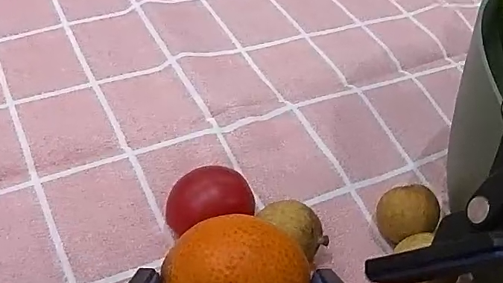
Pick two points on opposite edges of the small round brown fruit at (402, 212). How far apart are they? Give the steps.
Actual size: about 2.6 cm
Endpoints: (376, 223), (437, 200)
Apparent size = sqrt((437 - 376)^2 + (223 - 200)^2) = 65 px
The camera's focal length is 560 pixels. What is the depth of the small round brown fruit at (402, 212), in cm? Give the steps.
Depth = focal length * actual size / apparent size = 560 * 2.6 / 65 = 22.4 cm
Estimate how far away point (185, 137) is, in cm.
23.6
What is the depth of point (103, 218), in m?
0.203
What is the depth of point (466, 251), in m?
0.135
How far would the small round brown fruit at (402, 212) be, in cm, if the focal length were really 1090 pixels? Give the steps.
Depth = focal length * actual size / apparent size = 1090 * 2.6 / 65 = 43.6 cm
